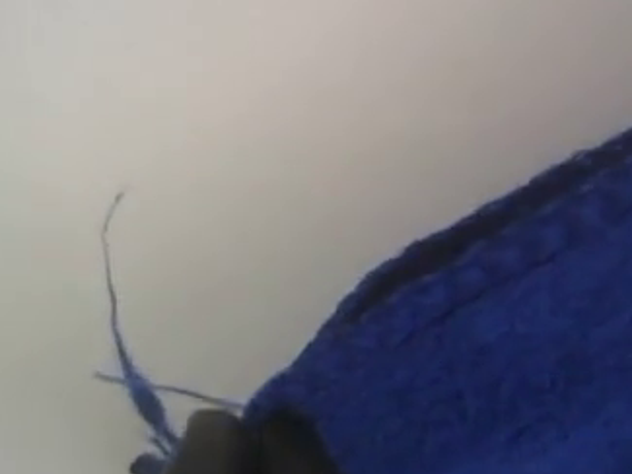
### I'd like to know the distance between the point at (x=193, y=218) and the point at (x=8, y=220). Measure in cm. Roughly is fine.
4

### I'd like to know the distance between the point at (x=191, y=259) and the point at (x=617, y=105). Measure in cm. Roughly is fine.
8

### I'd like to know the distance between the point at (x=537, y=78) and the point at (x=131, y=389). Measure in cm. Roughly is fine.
9

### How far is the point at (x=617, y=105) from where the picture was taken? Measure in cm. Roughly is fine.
16

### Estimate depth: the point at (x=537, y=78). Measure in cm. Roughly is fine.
16

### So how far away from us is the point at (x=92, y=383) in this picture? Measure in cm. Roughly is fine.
17

